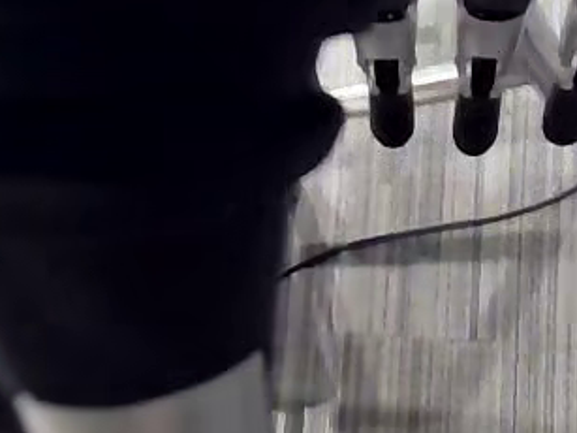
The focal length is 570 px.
Prompt: Where in the image do you see the floor, and how far from the camera (in mm)? (Use 'absent' if it's out of view.)
Response: column 559, row 403, 518 millimeters

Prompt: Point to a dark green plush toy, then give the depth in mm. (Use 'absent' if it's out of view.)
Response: absent

Prompt: What depth does the camera see the spot at pixel column 292, row 368 at?
Response: approx. 717 millimeters

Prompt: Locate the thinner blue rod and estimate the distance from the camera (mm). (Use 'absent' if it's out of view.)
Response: absent

